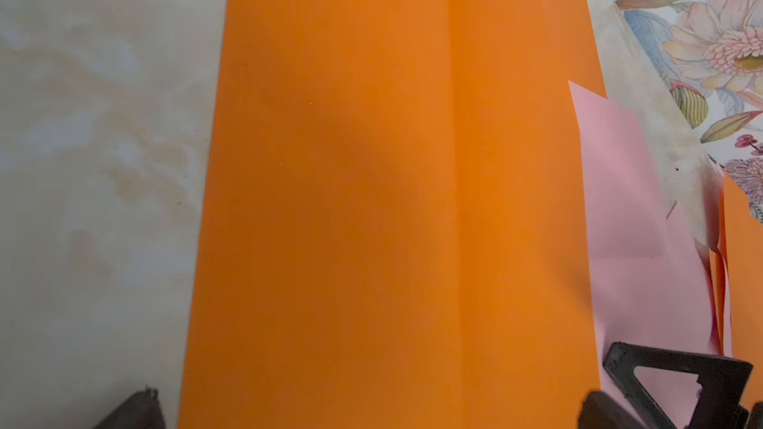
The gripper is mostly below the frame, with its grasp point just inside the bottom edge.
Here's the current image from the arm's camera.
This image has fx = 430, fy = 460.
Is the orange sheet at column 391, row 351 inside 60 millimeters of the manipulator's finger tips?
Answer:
yes
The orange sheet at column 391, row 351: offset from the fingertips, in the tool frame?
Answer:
right by 7 millimeters, down by 24 millimeters, forward by 39 millimeters
